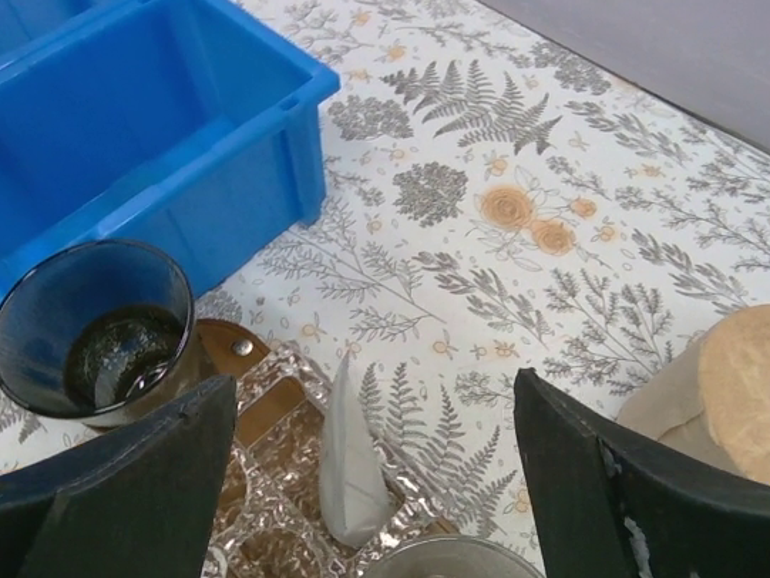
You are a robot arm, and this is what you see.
Along where the gripper points, the separation between its tips and the tan cardboard roll at <743, 403> is 5 cm.
The Euclidean distance from the gripper fingertips to the blue bin at <101, 104> is 34 cm.
Seen from the wrist camera, the tan cardboard roll at <743, 403> is offset from the fingertips by 16 cm to the right.
